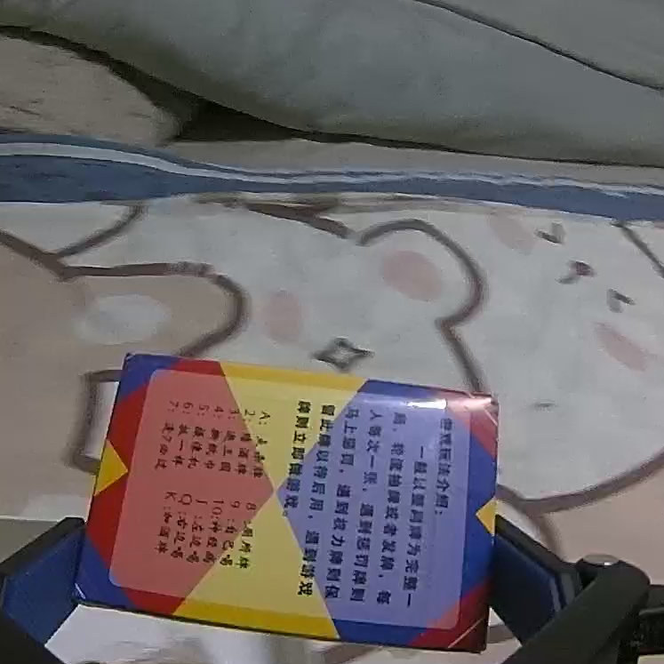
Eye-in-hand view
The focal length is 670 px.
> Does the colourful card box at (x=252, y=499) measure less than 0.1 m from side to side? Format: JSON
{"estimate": true}
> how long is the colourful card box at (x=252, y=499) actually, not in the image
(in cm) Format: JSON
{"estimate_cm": 8.4}
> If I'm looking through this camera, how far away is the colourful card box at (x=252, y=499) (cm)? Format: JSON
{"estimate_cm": 13.6}
